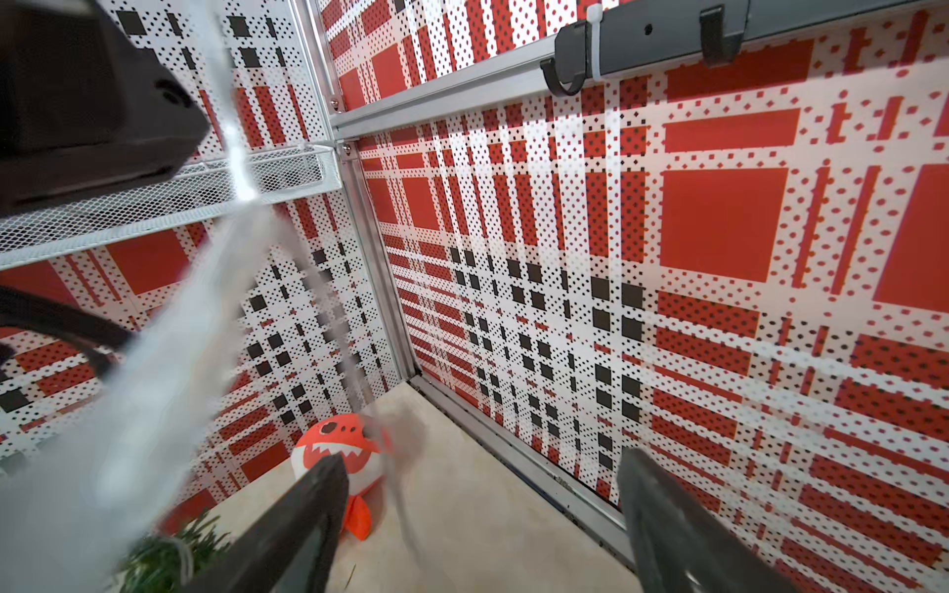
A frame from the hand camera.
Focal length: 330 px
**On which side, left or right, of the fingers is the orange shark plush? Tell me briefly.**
left

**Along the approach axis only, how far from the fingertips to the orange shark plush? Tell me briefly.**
Roughly 25.9 cm.

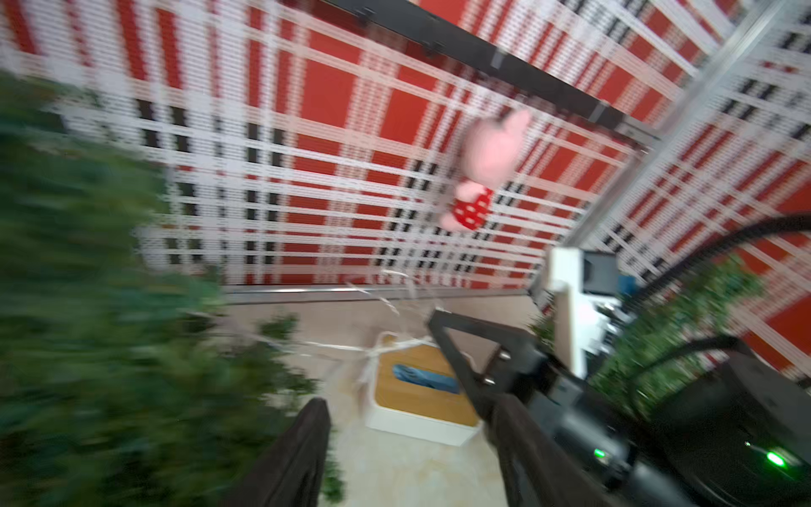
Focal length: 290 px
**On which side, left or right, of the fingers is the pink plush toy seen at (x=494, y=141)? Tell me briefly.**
right

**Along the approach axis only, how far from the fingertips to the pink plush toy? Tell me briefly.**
Roughly 36.3 cm.

